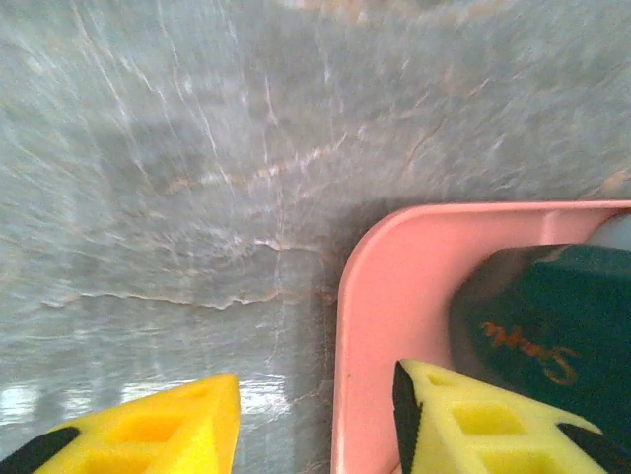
### Along the viewing direction, how far away is the surface at [607, 296] in inches?
4 inches

### Okay, the surface at [37, 287] versus the surface at [458, 293]: which one's closer to the camera?
the surface at [37, 287]

### Of the surface at [528, 324] and the surface at [424, 273], which has the smaller depth?
the surface at [528, 324]

### What distance separates the surface at [44, 404] from the camera in inches?
5 inches

### Where along the depth axis is the surface at [525, 287], counting from the camera in inches?
5 inches

### How distant is the surface at [37, 287] from the surface at [424, 273] in inches?
5 inches

